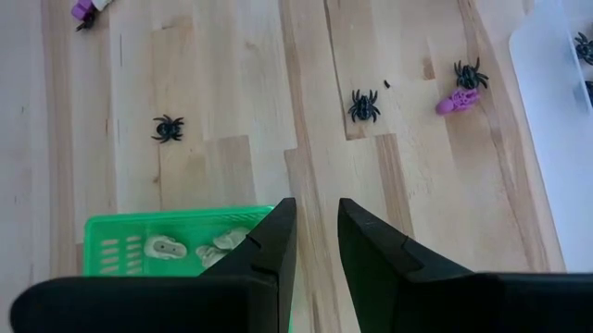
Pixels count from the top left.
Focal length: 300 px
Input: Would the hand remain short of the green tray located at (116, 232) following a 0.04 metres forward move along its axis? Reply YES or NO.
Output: YES.
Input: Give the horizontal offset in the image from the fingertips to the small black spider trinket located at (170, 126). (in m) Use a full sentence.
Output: Taken left-right from the claw, the small black spider trinket located at (170, 126) is located 0.127 metres left.
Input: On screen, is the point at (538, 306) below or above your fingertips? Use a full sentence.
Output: The point at (538, 306) appears below the fingertips in the 2D image.
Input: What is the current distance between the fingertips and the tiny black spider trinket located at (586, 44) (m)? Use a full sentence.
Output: The tiny black spider trinket located at (586, 44) lies roughly 0.303 metres from the fingertips.
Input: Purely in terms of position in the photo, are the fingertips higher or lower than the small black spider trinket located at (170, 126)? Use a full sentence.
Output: In the photo, the fingertips appear lower than the small black spider trinket located at (170, 126).
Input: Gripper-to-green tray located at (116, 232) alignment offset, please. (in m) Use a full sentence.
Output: To line the gripper up with the green tray located at (116, 232), it should move 0.153 metres left and 0.080 metres down.
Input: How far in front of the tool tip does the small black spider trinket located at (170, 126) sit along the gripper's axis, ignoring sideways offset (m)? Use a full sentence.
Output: Moving straight along its axis, the tool tip reaches the level of the small black spider trinket located at (170, 126) after 0.183 metres.
